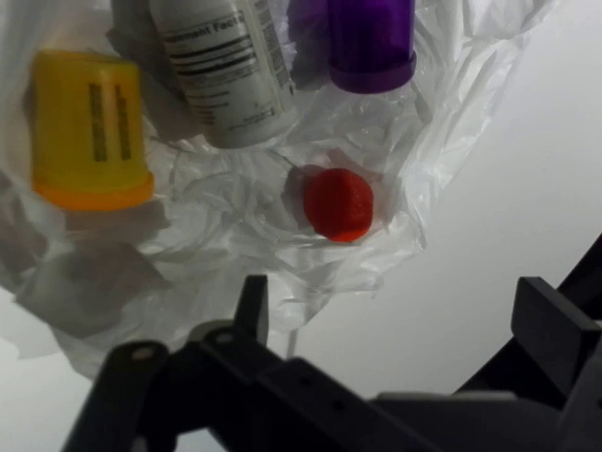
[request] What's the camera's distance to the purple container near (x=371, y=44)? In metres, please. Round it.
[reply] 0.23m
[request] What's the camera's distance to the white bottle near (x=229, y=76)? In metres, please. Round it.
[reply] 0.18m
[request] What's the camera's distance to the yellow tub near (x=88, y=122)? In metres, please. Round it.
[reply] 0.18m
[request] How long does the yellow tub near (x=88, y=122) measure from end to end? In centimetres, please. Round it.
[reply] 6cm
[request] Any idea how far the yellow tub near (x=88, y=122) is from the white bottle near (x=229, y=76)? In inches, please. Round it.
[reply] 2in
